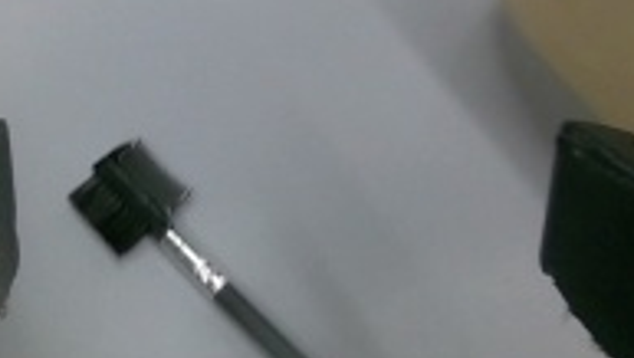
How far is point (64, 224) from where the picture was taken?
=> Estimated at 0.184 meters.
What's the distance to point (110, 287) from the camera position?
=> Close to 0.178 meters.
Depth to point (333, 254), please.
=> It's roughly 0.185 meters from the lens.
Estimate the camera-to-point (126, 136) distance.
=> 0.196 meters from the camera.
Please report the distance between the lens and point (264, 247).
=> I'd estimate 0.185 meters.
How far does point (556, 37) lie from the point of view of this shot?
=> Point (556, 37) sits about 0.194 meters away.
